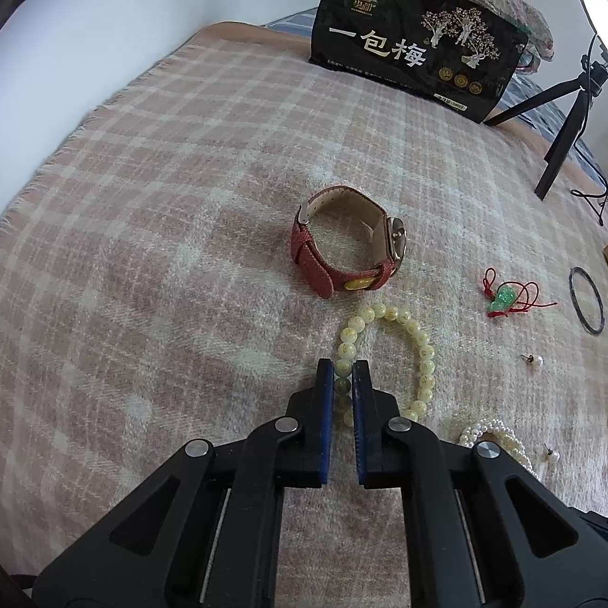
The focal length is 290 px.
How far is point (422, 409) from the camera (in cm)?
12.7
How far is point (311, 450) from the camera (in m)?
0.068
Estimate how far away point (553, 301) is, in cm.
18.6
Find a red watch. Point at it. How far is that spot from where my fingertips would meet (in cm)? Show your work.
Where the fingertips would meet: at (340, 370), depth ≈ 13.1 cm
Red watch: at (325, 279), depth ≈ 13.1 cm
Forward = object depth - fingertip depth = 13.1 - 13.1 = 0.0 cm
Right of the fingertips ≈ -0.7 cm
Down from the fingertips ≈ -4.2 cm
Straight-line distance = √(forward² + right² + down²) = √(0.0² + (-0.7)² + (-4.2)²) = 4.3 cm
